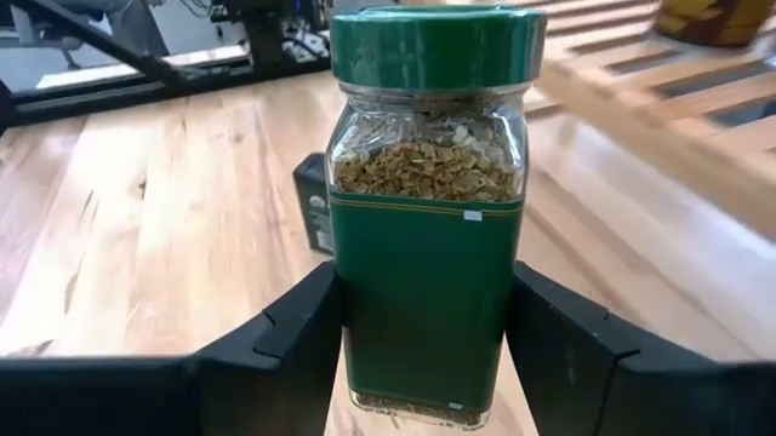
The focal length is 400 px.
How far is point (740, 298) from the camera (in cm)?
29.5
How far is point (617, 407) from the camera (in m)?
0.061
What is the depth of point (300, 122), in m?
0.513
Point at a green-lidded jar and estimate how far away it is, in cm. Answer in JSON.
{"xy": [434, 64], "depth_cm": 6.7}
